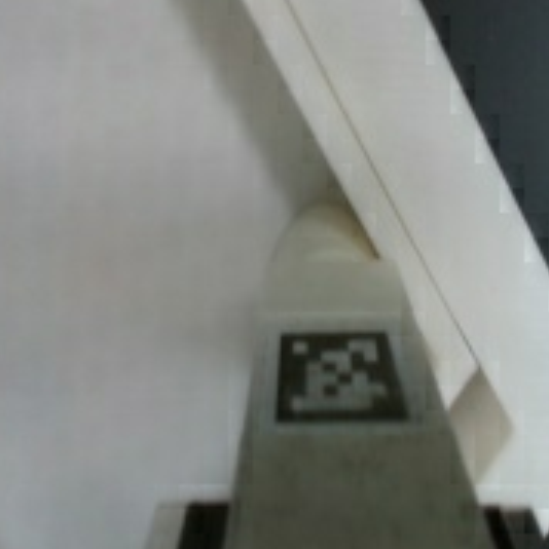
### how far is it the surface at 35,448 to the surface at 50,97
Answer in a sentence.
Measured point to point, the surface at 35,448 and the surface at 50,97 are 61 millimeters apart.

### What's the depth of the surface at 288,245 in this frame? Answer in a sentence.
From the look of it, the surface at 288,245 is 131 millimeters from the camera.

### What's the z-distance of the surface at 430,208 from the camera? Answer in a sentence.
The surface at 430,208 appears at a camera distance of 111 millimeters.

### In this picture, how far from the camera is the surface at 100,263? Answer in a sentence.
The surface at 100,263 has a depth from the camera of 144 millimeters.

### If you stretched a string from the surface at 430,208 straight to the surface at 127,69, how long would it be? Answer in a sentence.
The actual distance between the surface at 430,208 and the surface at 127,69 is close to 82 millimeters.

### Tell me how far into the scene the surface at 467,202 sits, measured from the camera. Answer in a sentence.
The camera depth at the surface at 467,202 is 110 millimeters.

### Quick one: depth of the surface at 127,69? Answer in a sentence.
The range from the camera to the surface at 127,69 is 135 millimeters.

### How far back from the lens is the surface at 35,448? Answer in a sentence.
Looking through the camera, the surface at 35,448 is about 154 millimeters away.

